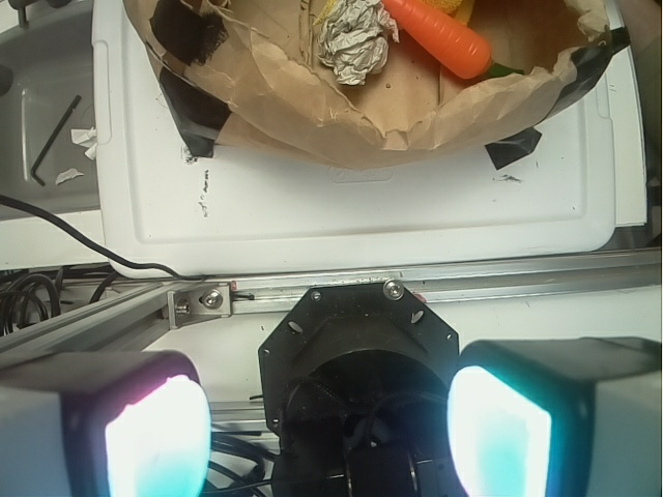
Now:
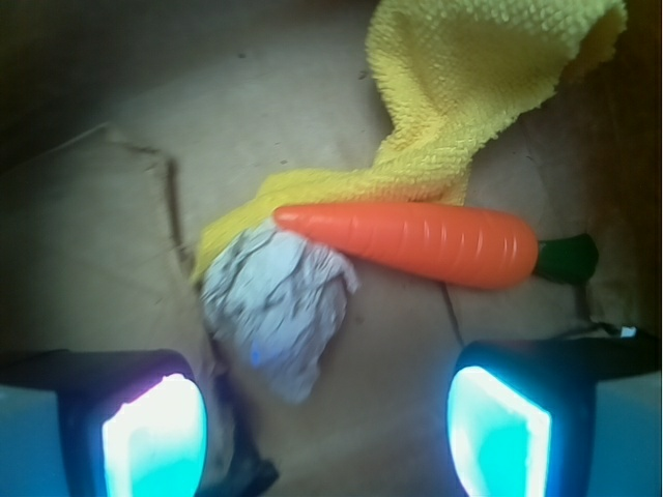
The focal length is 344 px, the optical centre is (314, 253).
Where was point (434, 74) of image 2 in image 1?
out of view
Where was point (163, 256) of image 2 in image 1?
[298, 13]
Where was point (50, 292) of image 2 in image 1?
[231, 15]
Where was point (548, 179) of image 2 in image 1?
[511, 38]
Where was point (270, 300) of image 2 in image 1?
[360, 19]
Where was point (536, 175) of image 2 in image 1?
[505, 37]
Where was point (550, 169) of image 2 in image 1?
[513, 33]
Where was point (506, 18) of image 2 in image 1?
out of view
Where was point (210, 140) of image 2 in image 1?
out of view
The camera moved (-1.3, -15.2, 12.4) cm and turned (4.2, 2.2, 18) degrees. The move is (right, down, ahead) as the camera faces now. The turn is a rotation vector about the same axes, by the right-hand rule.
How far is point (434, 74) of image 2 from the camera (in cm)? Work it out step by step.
Match in image 1: out of view, so can't triangulate
Estimated depth ≈ 10.6 cm
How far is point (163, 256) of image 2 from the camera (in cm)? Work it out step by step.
Match in image 1: (298, 13)
Lens distortion: too large to triangulate
Estimated depth ≈ 13.9 cm
